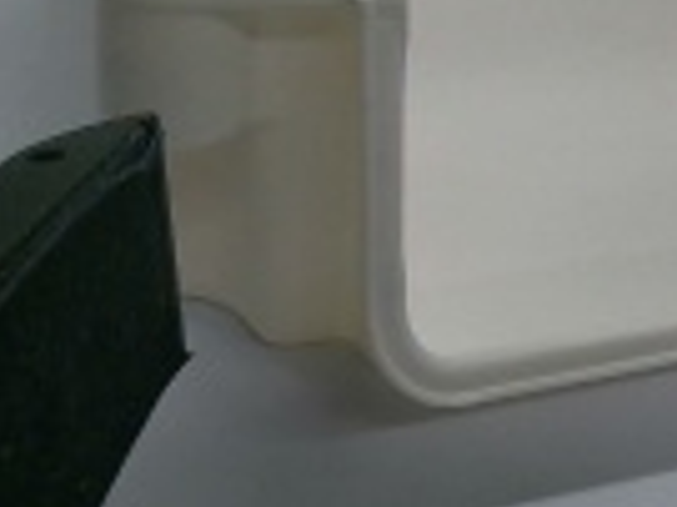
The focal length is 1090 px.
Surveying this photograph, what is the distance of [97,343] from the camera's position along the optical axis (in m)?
0.090

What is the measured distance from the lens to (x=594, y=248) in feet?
0.709

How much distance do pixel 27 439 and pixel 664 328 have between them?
11.0 centimetres

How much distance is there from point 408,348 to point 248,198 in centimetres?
3.1

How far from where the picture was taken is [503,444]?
7.14 inches

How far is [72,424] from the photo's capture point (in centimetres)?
8.6

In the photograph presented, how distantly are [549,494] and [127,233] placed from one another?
0.341ft

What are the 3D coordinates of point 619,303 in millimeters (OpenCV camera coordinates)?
(54, 10, 206)

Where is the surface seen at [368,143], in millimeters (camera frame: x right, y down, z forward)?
(4, -14, 136)

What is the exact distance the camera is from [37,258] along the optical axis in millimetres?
80

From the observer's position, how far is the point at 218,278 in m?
0.178

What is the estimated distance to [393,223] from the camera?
5.68 inches

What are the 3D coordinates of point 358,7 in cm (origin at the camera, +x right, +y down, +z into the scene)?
(0.3, -2.9, 12.8)

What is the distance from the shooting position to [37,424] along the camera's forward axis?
8.2 centimetres

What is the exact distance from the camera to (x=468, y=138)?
23.8 centimetres
